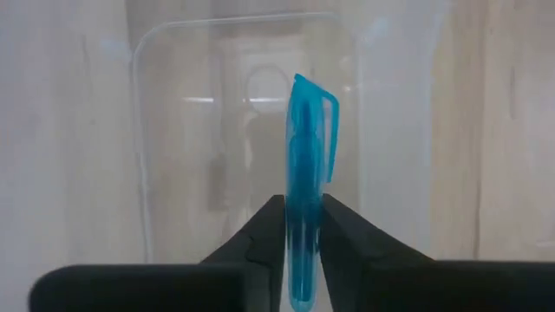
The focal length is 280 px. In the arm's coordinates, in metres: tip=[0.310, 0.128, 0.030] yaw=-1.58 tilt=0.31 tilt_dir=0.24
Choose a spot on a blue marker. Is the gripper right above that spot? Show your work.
Blue marker: at (305, 173)
Where the gripper would land: (301, 205)
Error right in the picture ≈ 0.001 m
Error up in the picture ≈ 0.014 m
Picture right, in the arm's axes = (cos(yaw), sin(yaw)) = (cos(-1.58), sin(-1.58)) = (-0.009, -1.000)
Picture up, in the arm's axes = (-sin(yaw), cos(yaw)) = (1.000, -0.009)
Move = error right · picture right + error up · picture up = 0.001 · (-0.009, -1.000) + 0.014 · (1.000, -0.009) = (0.014, -0.001) m
New position = tip + move = (0.310, 0.128) + (0.014, -0.001) = (0.324, 0.127) m
Length of the move = √(0.014² + (-0.001)²) = 0.014 m
Lined up (within 0.02 m)? 0.014 < 0.02, so yes
